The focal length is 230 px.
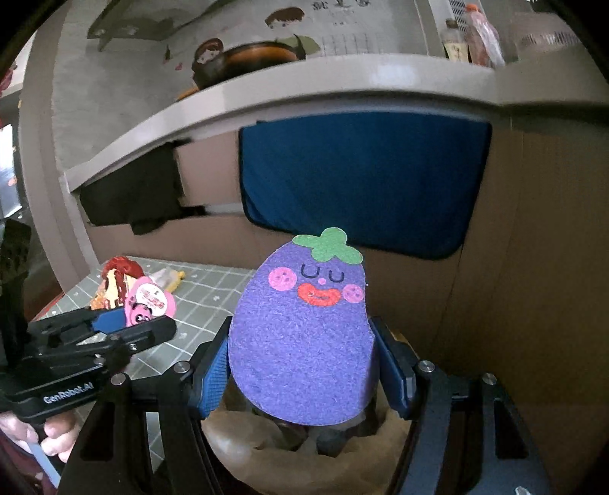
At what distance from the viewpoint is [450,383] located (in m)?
0.062

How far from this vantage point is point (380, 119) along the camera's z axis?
0.843 ft

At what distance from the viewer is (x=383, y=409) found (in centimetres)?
18.6

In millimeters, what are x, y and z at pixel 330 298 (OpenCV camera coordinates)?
(13, 19, 109)

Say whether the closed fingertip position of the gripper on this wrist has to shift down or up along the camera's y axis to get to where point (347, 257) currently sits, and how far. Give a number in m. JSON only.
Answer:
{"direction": "up", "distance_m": 0.037}

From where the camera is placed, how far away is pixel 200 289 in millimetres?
413

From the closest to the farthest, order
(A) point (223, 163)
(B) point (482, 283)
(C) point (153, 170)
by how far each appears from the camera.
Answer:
(B) point (482, 283) → (A) point (223, 163) → (C) point (153, 170)

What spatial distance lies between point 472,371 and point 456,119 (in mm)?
396

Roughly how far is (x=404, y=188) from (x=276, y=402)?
30.1cm

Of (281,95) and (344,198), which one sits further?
(344,198)

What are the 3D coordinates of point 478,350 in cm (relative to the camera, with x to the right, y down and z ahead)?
(29.4, 15.5, 29.0)

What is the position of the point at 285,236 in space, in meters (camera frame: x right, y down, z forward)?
(-0.031, -0.037, 0.403)

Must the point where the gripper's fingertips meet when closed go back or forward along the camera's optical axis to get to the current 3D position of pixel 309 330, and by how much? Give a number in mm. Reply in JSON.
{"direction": "back", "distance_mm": 31}

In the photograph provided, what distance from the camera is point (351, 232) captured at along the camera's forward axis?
0.352 m

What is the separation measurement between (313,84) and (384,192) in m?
0.177

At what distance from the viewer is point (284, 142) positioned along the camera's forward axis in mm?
312

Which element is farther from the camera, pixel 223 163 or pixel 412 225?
pixel 223 163

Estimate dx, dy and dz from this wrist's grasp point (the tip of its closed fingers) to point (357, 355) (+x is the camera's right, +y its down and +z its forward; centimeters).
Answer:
(2.2, 0.5, -3.6)

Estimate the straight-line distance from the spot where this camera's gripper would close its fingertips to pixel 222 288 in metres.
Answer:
0.320

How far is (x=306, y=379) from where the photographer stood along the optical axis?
0.086 metres

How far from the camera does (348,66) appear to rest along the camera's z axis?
0.213 metres

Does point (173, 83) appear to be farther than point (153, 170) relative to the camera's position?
Yes

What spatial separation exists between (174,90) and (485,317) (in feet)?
4.760

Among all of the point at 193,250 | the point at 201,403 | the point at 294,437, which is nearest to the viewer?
the point at 201,403

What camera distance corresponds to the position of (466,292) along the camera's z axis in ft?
1.070

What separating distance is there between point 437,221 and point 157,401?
1.174ft

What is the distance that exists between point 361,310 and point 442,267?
11.89 inches
